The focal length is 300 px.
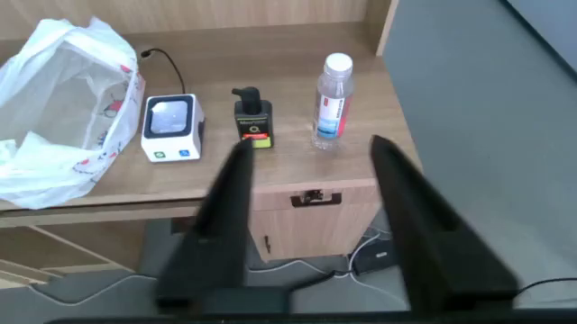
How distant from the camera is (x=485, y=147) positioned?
57.40 inches

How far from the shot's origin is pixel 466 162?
141.5 cm

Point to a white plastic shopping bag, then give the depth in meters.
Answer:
[62, 113], 0.557 meters

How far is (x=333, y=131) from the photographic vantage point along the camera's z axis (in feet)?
1.70

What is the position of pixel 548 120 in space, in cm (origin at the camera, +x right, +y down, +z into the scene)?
(137.1, -21.3, 154.2)

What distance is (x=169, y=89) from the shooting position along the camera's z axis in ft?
2.17

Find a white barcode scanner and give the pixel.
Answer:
(169, 128)

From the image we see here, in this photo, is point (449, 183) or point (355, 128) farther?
point (449, 183)

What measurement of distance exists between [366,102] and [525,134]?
53.08 inches

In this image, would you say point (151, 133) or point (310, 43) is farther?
point (310, 43)

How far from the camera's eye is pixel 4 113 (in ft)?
1.65

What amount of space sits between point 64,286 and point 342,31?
52.12 inches

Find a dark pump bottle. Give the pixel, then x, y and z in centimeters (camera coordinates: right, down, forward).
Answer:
(252, 121), at (-6.1, -6.8, 50.6)

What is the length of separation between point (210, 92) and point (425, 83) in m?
1.41

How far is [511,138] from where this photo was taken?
148.7cm

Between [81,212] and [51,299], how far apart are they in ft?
2.69

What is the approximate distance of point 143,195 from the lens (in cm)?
52.5

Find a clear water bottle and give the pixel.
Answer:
(333, 102)

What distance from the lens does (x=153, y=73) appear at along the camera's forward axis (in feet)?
2.25

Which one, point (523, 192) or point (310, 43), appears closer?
point (310, 43)

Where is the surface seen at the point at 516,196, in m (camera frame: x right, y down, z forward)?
(1.031, 0.164, 1.324)
